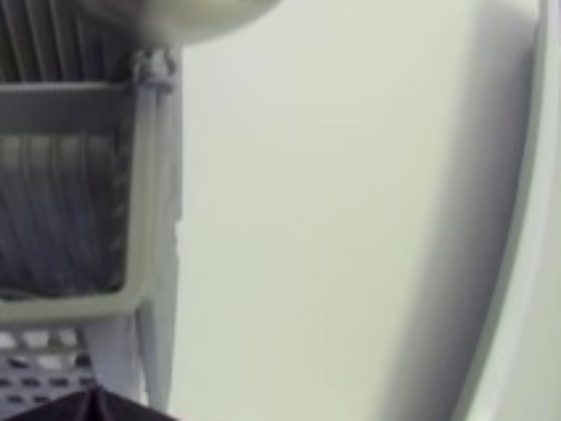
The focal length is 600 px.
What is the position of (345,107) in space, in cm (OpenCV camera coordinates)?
(3.3, -5.0, 29.2)

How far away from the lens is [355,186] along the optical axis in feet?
0.871

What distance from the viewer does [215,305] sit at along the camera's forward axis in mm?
222

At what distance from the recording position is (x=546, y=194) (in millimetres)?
217

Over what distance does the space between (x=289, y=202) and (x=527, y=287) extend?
10.6cm

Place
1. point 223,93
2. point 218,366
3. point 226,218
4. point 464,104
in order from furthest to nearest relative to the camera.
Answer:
1. point 464,104
2. point 223,93
3. point 226,218
4. point 218,366

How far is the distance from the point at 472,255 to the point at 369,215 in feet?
0.164

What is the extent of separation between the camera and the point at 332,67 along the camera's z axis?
0.307 m

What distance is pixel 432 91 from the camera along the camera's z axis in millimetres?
311

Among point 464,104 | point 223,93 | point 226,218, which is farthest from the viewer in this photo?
point 464,104

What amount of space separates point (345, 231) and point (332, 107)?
7.0 centimetres

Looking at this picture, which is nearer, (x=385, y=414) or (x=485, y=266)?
(x=385, y=414)

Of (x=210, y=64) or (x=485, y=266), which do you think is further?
(x=210, y=64)

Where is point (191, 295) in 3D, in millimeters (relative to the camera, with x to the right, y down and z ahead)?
(-33, 32, 223)

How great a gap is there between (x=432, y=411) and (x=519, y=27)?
0.265 meters

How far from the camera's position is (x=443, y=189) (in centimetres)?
27.4

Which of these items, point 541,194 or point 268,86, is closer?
point 541,194

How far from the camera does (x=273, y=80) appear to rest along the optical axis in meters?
0.294

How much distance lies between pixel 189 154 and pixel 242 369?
98mm

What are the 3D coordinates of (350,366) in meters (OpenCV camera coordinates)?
(0.028, 0.057, 0.218)

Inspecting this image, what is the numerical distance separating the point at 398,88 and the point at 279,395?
17.3 centimetres

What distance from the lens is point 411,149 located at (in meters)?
0.284

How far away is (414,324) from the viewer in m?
0.233
